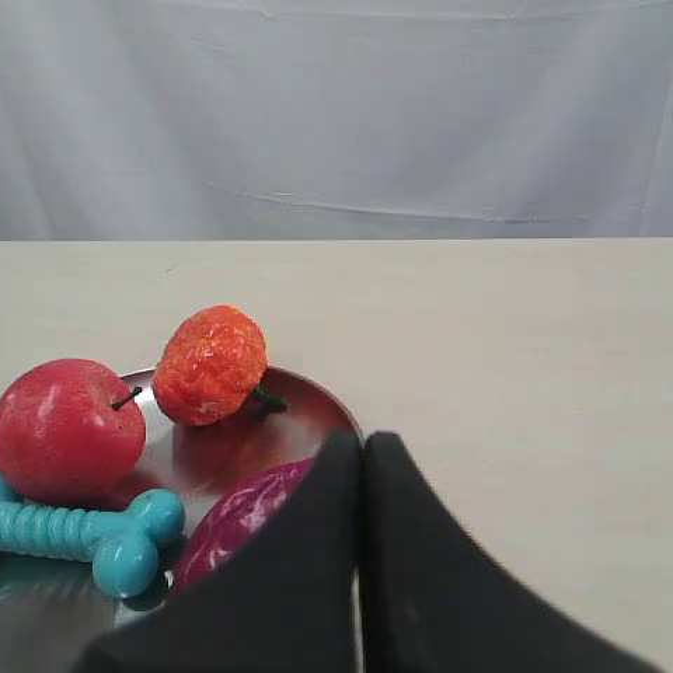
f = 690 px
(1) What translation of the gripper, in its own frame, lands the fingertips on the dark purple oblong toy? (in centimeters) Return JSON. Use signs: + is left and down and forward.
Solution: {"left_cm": 5.0, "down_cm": 14.0, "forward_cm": 18.5}
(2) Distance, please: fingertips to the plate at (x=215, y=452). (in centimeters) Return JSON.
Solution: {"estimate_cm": 33.2}
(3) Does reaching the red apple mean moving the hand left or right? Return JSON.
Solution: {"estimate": "left"}
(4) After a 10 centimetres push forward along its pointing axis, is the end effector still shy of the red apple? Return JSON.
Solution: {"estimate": true}
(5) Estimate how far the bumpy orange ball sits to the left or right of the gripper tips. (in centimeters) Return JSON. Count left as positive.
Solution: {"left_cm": 8.1}
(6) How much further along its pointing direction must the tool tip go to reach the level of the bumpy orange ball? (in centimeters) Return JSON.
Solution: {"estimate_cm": 28.6}
